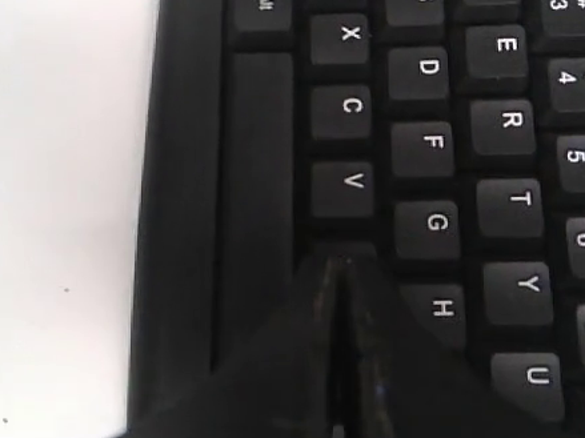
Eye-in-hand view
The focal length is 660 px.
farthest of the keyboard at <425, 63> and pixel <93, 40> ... pixel <93, 40>
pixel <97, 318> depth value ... 17.2 cm
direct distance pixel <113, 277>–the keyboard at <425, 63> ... 9.5 cm
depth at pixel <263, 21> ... 16.2 cm
